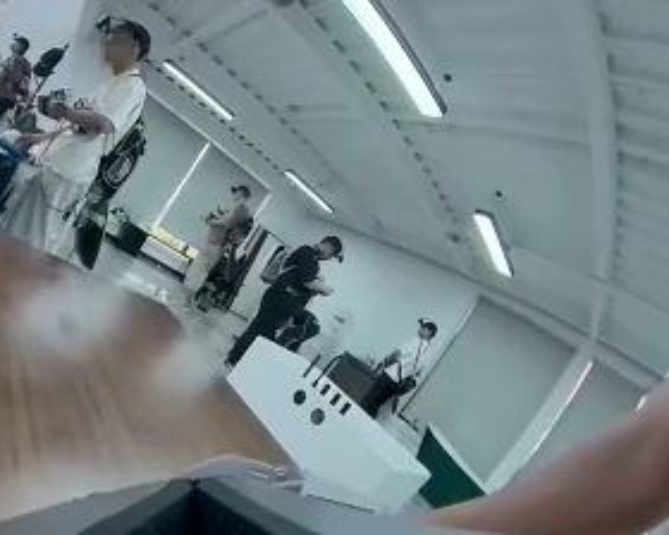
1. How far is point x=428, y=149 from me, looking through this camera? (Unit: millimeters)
approx. 3723 millimeters
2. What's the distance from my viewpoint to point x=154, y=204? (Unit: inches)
approx. 192.3 inches
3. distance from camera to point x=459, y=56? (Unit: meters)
approx. 2.417 meters
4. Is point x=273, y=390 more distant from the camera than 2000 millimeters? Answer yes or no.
yes
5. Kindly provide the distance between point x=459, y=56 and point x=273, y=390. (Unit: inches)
approx. 104.5 inches
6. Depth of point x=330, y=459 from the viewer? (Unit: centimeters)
approx. 214.4 centimeters
